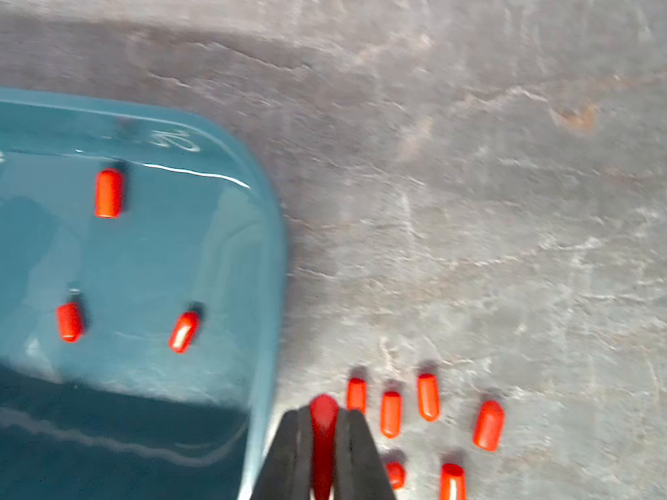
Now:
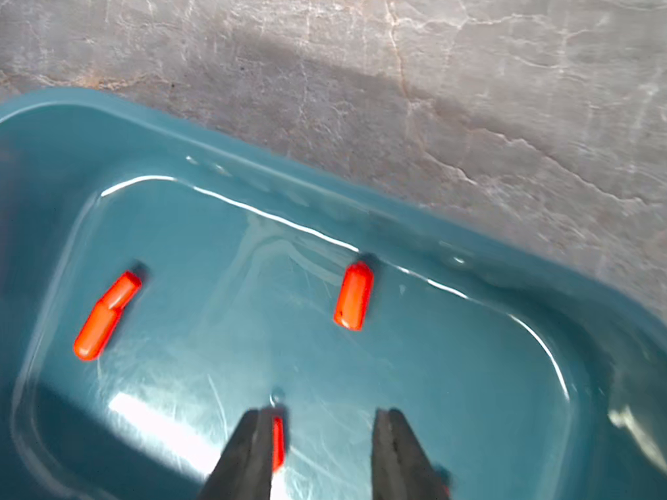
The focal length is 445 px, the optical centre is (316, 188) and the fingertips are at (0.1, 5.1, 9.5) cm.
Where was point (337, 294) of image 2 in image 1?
[95, 195]
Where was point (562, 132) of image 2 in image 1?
[244, 29]
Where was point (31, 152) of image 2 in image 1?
out of view
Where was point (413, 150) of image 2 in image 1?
[138, 73]
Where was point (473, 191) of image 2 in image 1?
[187, 92]
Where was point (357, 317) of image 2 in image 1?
[113, 207]
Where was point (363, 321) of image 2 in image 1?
[119, 210]
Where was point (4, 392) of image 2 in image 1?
out of view
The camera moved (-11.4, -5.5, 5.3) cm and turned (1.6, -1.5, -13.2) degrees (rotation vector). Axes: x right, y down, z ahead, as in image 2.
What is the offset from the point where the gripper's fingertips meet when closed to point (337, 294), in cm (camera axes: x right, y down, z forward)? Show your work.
Same point in image 1: (95, 195)
Lens distortion: small
With the camera's turn undone = (95, 195) rotated by (-1.6, 1.5, 13.2) degrees = (112, 158)
Shift in x = 112 - 337 = -225 px
Pixels from centre = 112 - 316 = -204 px
Depth = (focal length × move right - pixels from centre × move ahead) / shift = (445 × (-11.4) - (-204) × 5.3) / (-225) = (-5073 - (-1081.2)) / (-225) = -3991.8 / (-225) = 17.7 cm
Right of the camera ≈ 0.8 cm
Down from the camera ≈ 3.9 cm
From the fingertips = (right, down, depth) - fingertips = (0.8, 3.9, 17.7) - (0.1, 5.1, 9.5) = (0.7, -1.2, 8.2) cm
Between the fingers? no
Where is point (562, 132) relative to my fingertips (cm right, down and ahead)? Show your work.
Same point in image 1: (244, 29)
Lens distortion: small
With the camera's turn undone = (244, 29) rotated by (-1.6, 1.5, 13.2) degrees = (293, 32)
Shift in x = 293 - 562 = -269 px
Pixels from centre = 293 - 316 = -23 px
Depth = (focal length × move right - pixels from centre × move ahead) / shift = (445 × (-11.4) - (-23) × 5.3) / (-269) = (-5073 - (-121.9)) / (-269) = -4951.1 / (-269) = 18.4 cm
Right of the camera = (x - centre x) × depth / focal length = (562 - 316) × 18.4 / 445 = 10.2 cm
Down from the camera = (y - centre y) × depth / focal length = (132 - 188) × 18.4 / 445 = -2.3 cm
From the fingertips = (right, down, depth) - fingertips = (10.2, -2.3, 18.4) - (0.1, 5.1, 9.5) = (10.1, -7.4, 8.9) cm
Between the fingers? no
